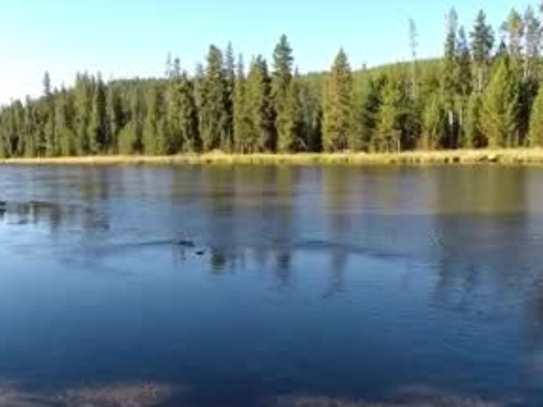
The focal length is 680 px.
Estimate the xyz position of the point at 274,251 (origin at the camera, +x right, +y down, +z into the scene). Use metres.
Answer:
(0.06, 1.89, 26.95)

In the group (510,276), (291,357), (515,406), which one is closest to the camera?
(515,406)

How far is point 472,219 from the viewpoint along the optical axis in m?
34.9

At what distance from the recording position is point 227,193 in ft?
180

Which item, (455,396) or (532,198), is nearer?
(455,396)

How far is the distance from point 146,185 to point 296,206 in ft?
87.8

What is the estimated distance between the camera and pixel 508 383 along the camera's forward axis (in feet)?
43.0

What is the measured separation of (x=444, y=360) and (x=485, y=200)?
1196 inches

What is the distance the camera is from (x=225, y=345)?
1513 cm

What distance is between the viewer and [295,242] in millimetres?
29077

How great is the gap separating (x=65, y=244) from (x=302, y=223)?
12.0 m

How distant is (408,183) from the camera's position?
57399 mm

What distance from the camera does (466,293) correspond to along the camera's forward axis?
20000 millimetres

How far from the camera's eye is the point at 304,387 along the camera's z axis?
41.5ft

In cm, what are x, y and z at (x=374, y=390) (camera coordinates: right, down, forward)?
(182, 339, 1253)

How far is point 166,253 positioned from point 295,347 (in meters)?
12.6

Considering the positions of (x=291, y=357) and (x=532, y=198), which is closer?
(x=291, y=357)

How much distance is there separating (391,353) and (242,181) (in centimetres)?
5345

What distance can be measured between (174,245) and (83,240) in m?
5.08

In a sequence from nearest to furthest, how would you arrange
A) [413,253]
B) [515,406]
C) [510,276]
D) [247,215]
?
[515,406] < [510,276] < [413,253] < [247,215]

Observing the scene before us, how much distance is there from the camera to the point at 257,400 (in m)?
12.0

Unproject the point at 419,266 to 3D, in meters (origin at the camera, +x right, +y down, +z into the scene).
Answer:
(4.82, 2.13, 23.57)

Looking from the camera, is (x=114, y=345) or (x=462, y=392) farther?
(x=114, y=345)
